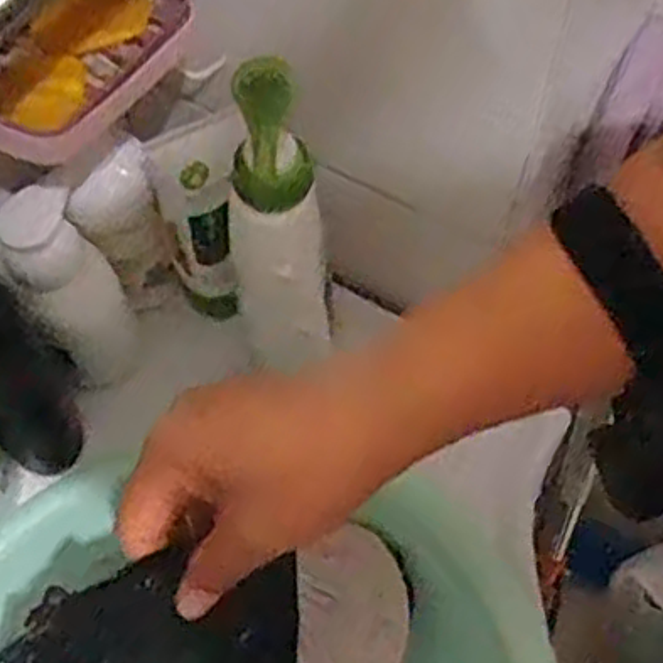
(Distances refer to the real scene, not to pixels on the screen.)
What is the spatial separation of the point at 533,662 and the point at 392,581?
4.01 inches

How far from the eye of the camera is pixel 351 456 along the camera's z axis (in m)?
0.33

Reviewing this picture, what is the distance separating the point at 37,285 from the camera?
0.52m

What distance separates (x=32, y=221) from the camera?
0.51 m

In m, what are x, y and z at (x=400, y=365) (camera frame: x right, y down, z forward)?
(0.024, 0.012, 0.345)

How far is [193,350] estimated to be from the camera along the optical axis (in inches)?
27.86

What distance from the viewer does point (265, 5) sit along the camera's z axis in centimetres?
50.0

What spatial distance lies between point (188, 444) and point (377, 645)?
20.9 centimetres

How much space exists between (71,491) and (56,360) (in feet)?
0.25

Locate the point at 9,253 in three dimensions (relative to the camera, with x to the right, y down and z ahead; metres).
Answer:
(-0.168, -0.040, 0.506)

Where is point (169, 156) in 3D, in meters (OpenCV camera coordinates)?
(-0.085, -0.091, 0.516)

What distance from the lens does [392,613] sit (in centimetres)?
49.2

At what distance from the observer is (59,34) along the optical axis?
471 mm

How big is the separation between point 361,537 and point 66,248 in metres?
0.22

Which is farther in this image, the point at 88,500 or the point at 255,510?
the point at 88,500

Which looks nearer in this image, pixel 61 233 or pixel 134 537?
pixel 134 537

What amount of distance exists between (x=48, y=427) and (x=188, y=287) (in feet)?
0.40

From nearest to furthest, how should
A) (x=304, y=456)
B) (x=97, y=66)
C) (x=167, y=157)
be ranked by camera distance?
(x=304, y=456)
(x=97, y=66)
(x=167, y=157)

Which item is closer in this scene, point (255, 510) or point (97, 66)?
point (255, 510)

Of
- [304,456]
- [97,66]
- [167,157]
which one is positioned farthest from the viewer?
[167,157]

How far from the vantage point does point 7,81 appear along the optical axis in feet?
1.54

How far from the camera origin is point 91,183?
1.761 ft

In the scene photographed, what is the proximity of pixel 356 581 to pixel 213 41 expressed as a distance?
0.957ft
